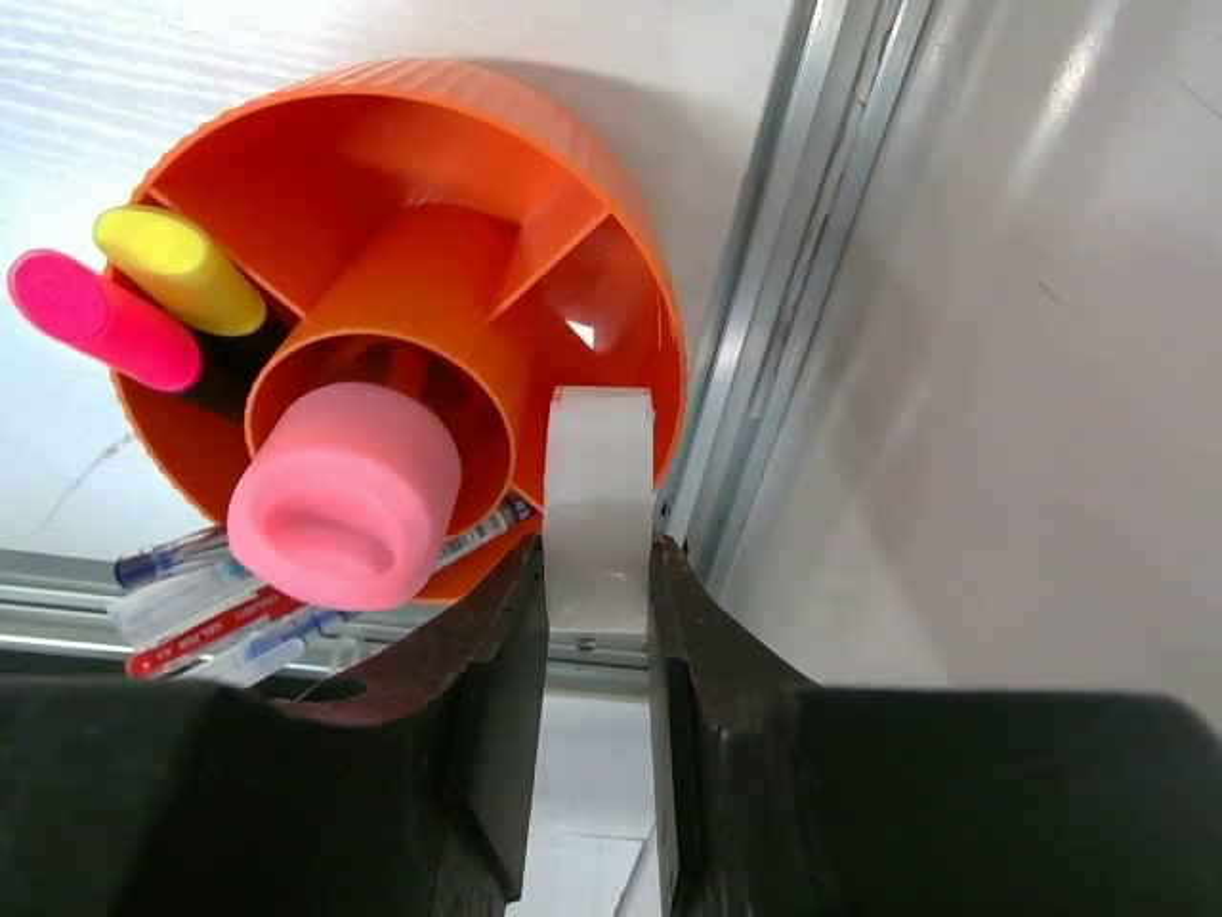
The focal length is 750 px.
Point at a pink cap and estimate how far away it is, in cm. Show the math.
Pixel: (340, 507)
Opposite edges: (300, 598), (401, 395)
Apparent size = sqrt((401 - 300)^2 + (598 - 395)^2) = 227 px
Real size: about 4.6 cm
Depth = focal length * real size / apparent size = 750 * 4.6 / 227 = 15.2 cm
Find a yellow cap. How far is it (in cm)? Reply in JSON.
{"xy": [149, 243], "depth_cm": 16.0}
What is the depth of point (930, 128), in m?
0.26
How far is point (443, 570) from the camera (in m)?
0.24
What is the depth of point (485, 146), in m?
0.22
